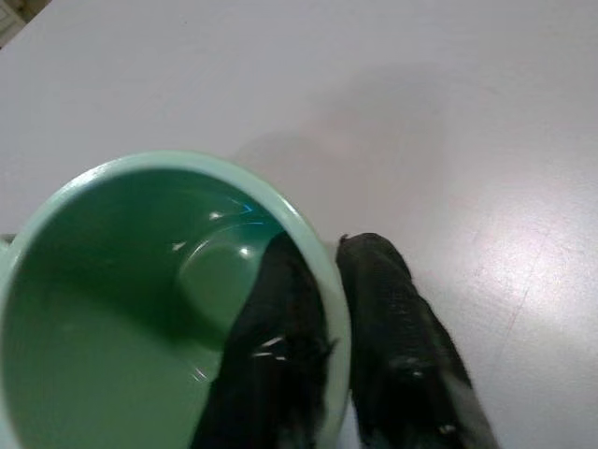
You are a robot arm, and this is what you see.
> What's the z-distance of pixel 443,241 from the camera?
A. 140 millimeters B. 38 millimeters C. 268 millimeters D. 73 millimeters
A
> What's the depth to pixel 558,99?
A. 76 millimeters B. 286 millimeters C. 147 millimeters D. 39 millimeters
C
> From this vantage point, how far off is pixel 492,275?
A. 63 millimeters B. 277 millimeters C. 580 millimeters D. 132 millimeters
D
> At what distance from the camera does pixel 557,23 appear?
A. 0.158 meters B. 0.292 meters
A
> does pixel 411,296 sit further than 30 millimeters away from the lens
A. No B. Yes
B
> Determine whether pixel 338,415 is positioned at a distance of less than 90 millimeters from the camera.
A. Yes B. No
A
